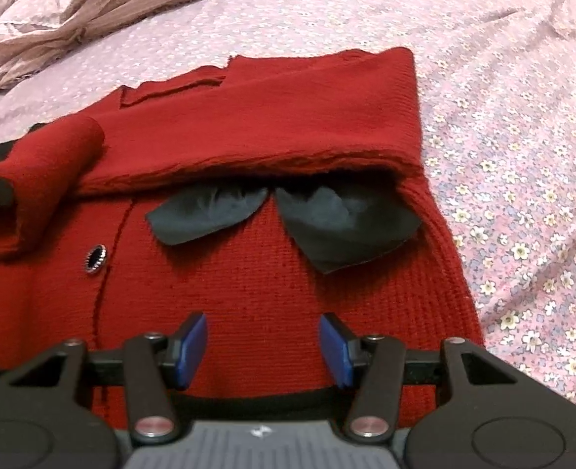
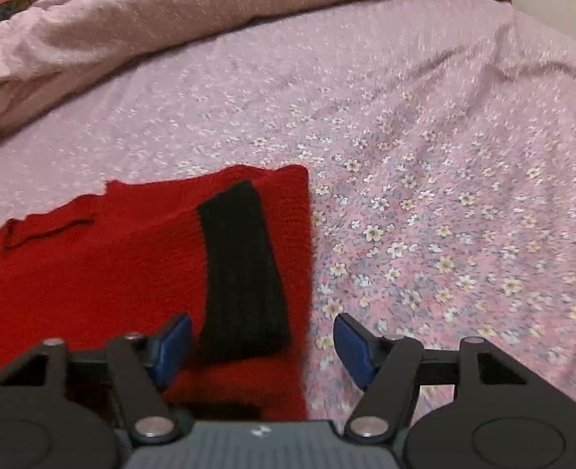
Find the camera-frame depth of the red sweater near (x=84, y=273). 225 millimetres
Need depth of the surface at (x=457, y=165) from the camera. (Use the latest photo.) 243 millimetres
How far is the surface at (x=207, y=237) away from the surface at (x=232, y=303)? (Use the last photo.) 56 millimetres
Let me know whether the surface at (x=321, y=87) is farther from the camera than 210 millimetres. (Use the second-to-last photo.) yes
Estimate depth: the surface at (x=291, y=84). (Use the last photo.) 385 millimetres
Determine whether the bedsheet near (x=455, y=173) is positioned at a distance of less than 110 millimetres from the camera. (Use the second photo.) no
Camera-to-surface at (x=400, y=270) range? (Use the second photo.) 202 millimetres
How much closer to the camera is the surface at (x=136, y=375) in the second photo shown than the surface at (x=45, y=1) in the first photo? 474 millimetres
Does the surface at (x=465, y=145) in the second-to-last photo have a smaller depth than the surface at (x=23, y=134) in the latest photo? yes
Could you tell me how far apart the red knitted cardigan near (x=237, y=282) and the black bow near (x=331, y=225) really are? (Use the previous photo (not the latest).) 60 millimetres
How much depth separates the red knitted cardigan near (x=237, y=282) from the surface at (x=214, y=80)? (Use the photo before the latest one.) 141 millimetres
